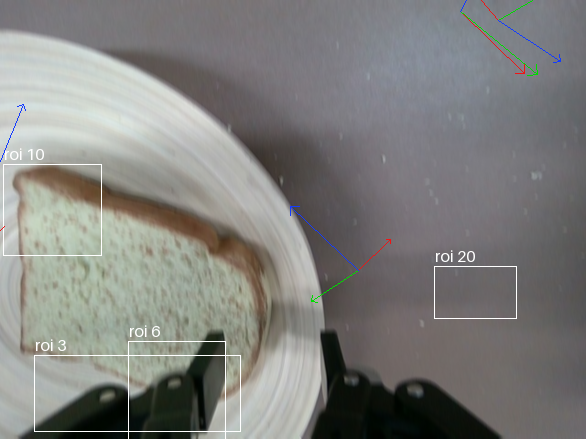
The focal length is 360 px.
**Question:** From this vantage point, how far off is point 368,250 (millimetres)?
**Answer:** 213 mm

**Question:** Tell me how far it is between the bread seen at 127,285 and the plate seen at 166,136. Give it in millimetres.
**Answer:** 81 mm

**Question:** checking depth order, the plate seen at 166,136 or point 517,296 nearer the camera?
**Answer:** the plate seen at 166,136

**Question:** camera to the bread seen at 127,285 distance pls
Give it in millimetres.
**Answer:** 187 mm

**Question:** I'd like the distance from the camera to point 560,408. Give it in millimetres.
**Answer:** 233 mm

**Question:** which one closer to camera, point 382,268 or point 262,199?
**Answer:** point 262,199

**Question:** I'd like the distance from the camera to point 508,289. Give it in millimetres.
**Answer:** 213 mm

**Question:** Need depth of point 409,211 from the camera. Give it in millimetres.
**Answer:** 204 mm

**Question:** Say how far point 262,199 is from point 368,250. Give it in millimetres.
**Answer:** 80 mm

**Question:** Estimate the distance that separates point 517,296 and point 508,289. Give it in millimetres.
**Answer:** 8 mm

